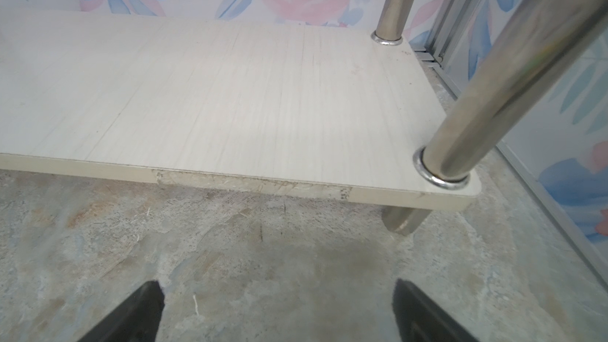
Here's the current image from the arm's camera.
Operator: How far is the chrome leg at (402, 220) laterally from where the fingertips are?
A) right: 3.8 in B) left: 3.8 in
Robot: A
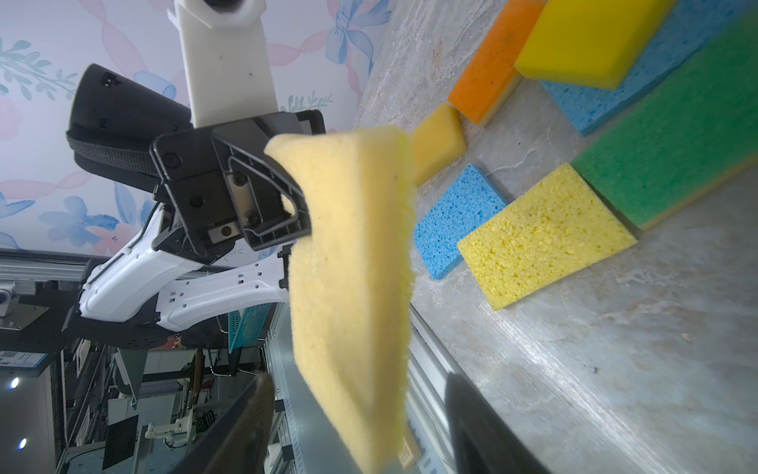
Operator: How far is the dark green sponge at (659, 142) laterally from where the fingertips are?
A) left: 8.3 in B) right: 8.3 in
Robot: B
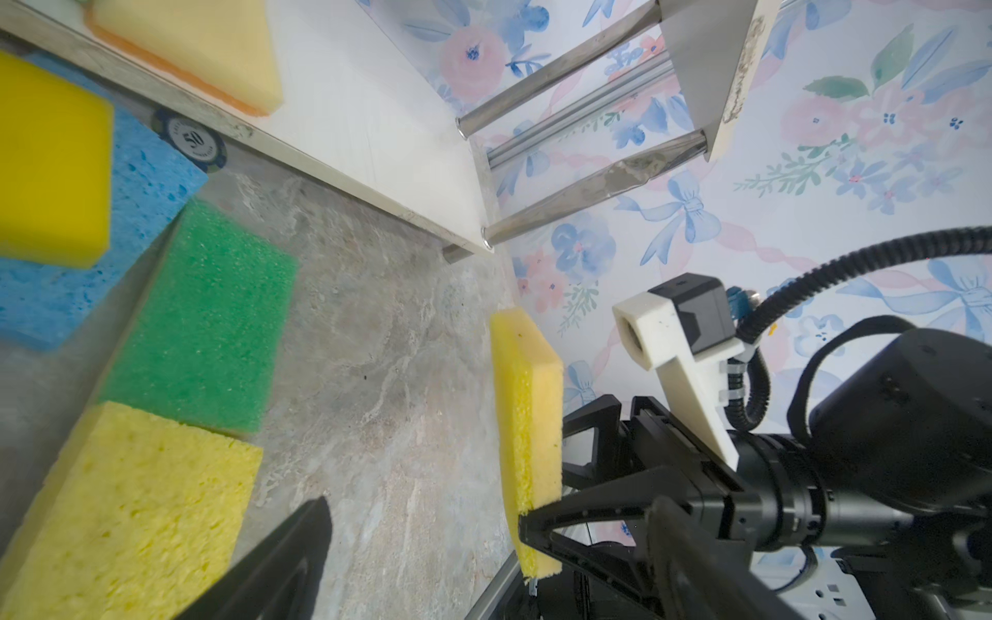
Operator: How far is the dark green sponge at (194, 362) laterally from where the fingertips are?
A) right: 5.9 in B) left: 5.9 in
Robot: B
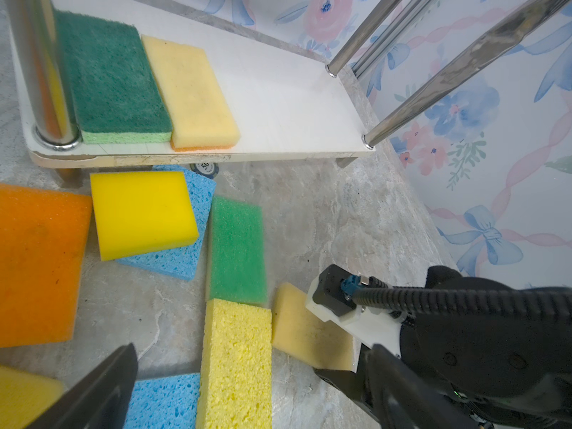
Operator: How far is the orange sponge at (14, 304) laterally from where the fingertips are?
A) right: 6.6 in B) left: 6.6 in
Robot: B
